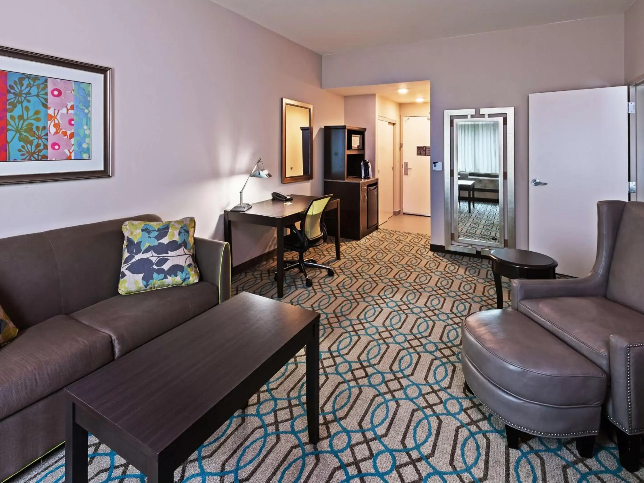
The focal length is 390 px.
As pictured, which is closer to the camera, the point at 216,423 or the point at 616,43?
the point at 216,423

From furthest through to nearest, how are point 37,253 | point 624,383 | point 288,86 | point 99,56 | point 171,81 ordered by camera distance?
point 288,86 → point 171,81 → point 99,56 → point 37,253 → point 624,383

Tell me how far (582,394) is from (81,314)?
2454mm

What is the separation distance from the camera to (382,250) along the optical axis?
5184 mm

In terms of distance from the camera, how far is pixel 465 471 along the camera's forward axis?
5.25 ft

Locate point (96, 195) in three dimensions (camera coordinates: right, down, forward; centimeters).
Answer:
(-160, -33, 270)

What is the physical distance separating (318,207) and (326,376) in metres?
1.99

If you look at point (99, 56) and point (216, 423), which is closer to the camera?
point (216, 423)

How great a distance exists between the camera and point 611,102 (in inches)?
148

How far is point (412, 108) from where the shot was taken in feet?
23.9

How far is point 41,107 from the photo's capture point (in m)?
2.33

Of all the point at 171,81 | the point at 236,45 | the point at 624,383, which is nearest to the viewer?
the point at 624,383

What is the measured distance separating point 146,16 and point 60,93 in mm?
988

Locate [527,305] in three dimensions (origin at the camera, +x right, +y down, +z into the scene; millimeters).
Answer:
(1118, 349, 2107)

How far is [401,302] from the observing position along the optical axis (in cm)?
342

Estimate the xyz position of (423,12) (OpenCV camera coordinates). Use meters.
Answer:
(1.01, -2.27, 3.82)

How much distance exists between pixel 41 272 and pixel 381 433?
2.01 m

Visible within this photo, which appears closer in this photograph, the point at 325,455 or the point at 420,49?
the point at 325,455

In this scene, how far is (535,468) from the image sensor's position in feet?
5.29

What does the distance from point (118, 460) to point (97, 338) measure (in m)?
0.56

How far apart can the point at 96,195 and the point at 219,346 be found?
1.81m

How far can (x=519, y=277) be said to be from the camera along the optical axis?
273 centimetres

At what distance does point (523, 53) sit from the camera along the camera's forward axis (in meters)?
4.26
